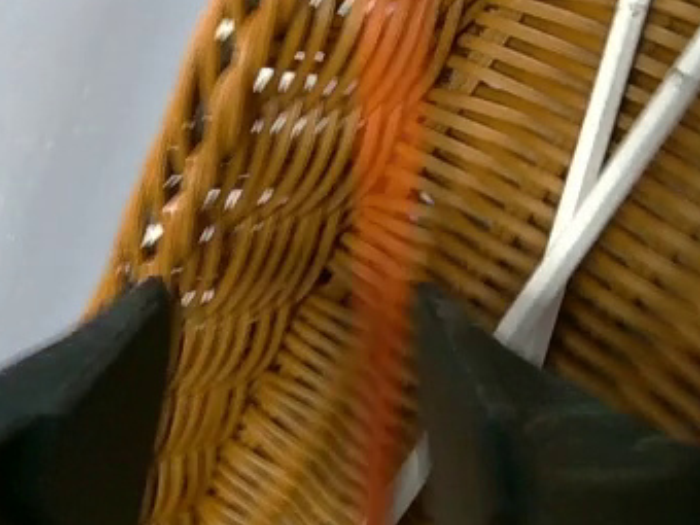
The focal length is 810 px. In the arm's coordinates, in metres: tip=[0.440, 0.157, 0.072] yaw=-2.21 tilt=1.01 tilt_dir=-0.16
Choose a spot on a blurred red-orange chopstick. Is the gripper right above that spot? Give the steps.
Blurred red-orange chopstick: pixel (388, 221)
Where the gripper would land: (423, 274)
Error right in the image ≈ -0.010 m
Error up in the image ≈ 0.011 m
Image right, in the arm's axes = (cos(yaw), sin(yaw)) = (cos(-2.21), sin(-2.21)) = (-0.597, -0.803)
Image up, in the arm's axes = (-sin(yaw), cos(yaw)) = (0.803, -0.597)
Move = error right * image right + error up * image up = -0.010 * (-0.597, -0.803) + 0.011 * (0.803, -0.597) = (0.015, 0.001) m
Target = tip + move = (0.440, 0.157) + (0.015, 0.001) = (0.455, 0.158) m
Distance to move = sqrt(0.015^2 + 0.001^2) = 0.015 m
Lined up (within 0.02 m)? 0.015 < 0.02, so yes
